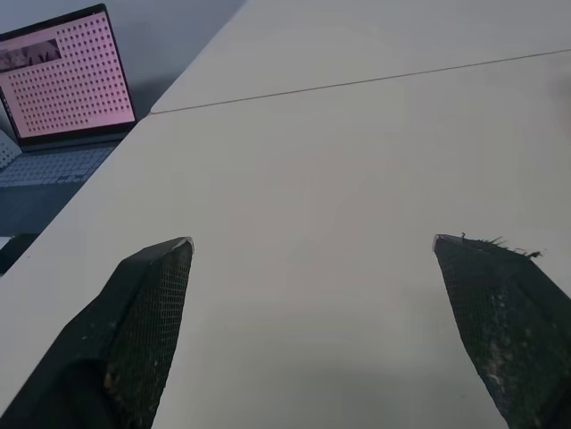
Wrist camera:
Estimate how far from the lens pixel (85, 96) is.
It's 68.0 cm away.
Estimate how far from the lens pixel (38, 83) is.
It's 70.0 cm away.
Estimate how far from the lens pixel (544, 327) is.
It's 6.0 cm away.
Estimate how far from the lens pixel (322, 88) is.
It's 27.0 cm away.
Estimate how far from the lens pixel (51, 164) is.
It's 75.7 cm away.
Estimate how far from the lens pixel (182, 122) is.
It's 30.0 cm away.
